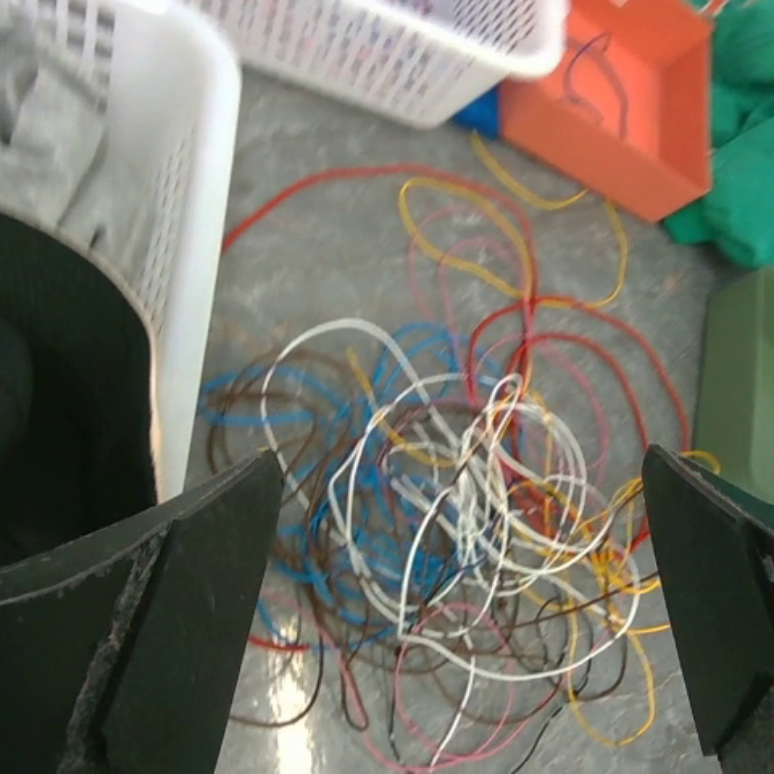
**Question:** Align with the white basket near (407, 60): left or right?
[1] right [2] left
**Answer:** [2]

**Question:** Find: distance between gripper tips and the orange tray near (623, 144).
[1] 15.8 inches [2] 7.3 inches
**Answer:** [1]

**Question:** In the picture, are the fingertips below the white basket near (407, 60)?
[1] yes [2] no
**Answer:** [1]

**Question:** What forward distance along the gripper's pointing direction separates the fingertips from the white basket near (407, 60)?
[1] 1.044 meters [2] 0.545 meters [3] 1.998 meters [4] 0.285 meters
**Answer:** [4]

